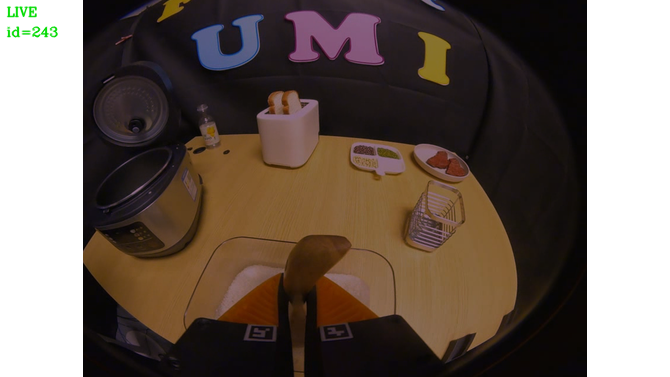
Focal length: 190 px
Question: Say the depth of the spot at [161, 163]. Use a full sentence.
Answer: Seen from the camera, the spot at [161, 163] lies at a depth of 21.2 cm.

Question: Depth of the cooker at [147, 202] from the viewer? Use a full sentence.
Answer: The camera is separated from the cooker at [147, 202] by 16.2 cm.

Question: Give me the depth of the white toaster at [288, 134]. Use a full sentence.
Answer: The white toaster at [288, 134] lies at roughly 41.9 cm from the camera.

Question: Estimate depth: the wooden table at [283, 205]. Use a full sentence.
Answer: The image puts the wooden table at [283, 205] at a depth of 37.8 cm.

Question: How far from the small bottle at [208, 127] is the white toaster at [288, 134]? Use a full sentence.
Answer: The distance from the white toaster at [288, 134] to the small bottle at [208, 127] is 34.1 cm.

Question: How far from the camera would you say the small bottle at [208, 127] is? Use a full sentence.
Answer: The camera sees the small bottle at [208, 127] at a depth of 50.7 cm.

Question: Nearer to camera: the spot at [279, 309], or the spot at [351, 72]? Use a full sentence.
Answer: Comparing the spot at [279, 309] with the spot at [351, 72], the nearer to the camera is the spot at [279, 309].

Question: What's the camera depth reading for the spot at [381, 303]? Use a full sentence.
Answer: The z-distance from the camera to the spot at [381, 303] is 22.2 cm.

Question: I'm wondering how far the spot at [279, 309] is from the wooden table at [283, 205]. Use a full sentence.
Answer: From the wooden table at [283, 205] to the spot at [279, 309] it is 31.0 cm.

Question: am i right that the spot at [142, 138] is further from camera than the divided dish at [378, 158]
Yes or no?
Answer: no

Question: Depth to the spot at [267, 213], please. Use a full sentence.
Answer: The distance from the camera to the spot at [267, 213] comes out to 35.4 cm.

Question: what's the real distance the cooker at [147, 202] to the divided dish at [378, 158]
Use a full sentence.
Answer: The distance of the cooker at [147, 202] from the divided dish at [378, 158] is about 55.3 cm.

